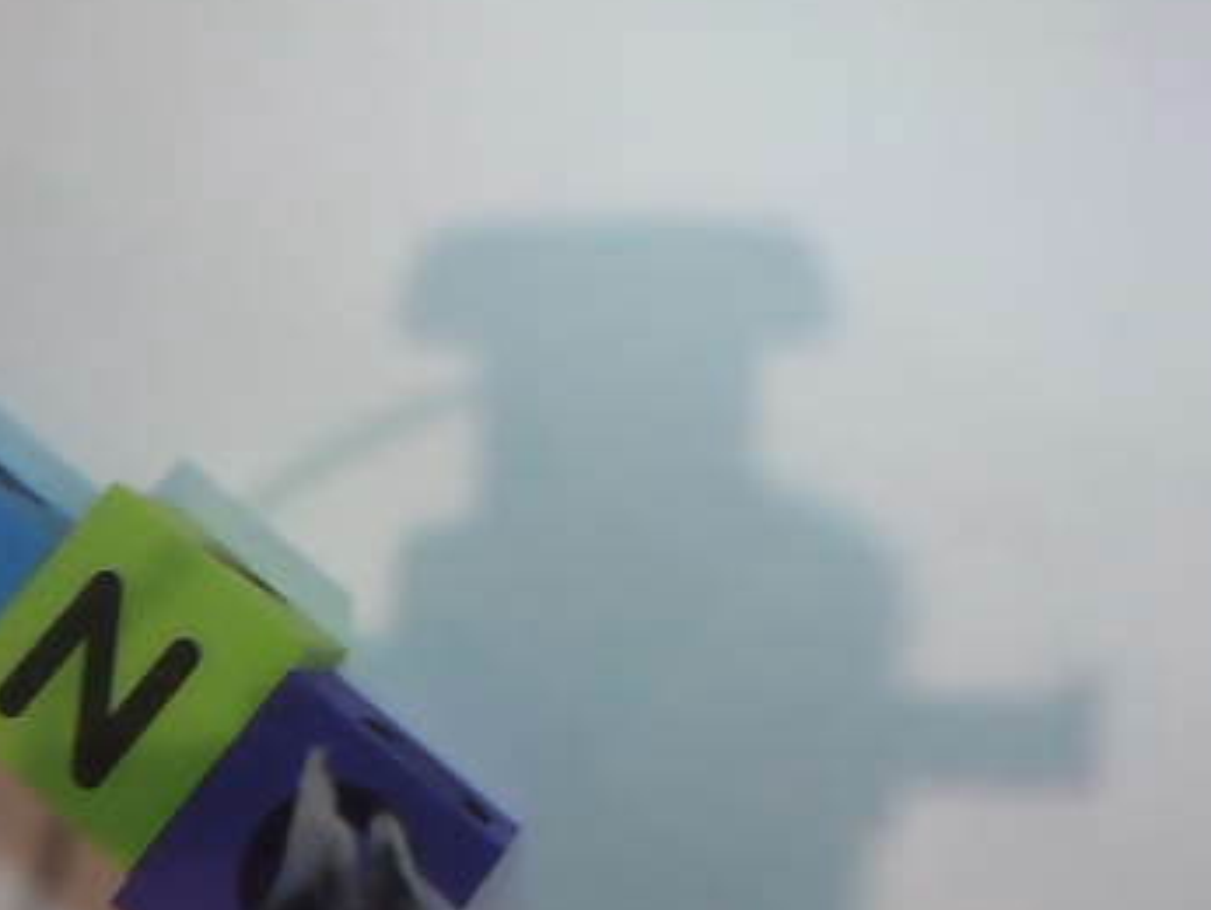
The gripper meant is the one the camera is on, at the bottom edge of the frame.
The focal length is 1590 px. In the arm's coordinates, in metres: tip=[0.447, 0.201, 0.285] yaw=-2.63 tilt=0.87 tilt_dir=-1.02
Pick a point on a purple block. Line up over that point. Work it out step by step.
Purple block: pixel (190, 894)
Spot straight below the gripper: (523, 809)
Offset right in the image ≈ -0.056 m
Offset up in the image ≈ -0.014 m
Image right, in the arm's axes = (cos(yaw), sin(yaw)) = (cos(-2.63), sin(-2.63)) = (-0.872, -0.490)
Image up, in the arm's axes = (-sin(yaw), cos(yaw)) = (0.490, -0.872)
Move = offset right × image right + offset up × image up = -0.056 × (-0.872, -0.490) + (-0.014) × (0.490, -0.872) = (0.042, 0.040) m
Target = tip + move = (0.447, 0.201) + (0.042, 0.040) = (0.489, 0.241) m
Length of the move = √(0.042² + 0.040²) = 0.058 m
Already lined up (within 0.02 m)? 0.058 ≥ 0.02, so no
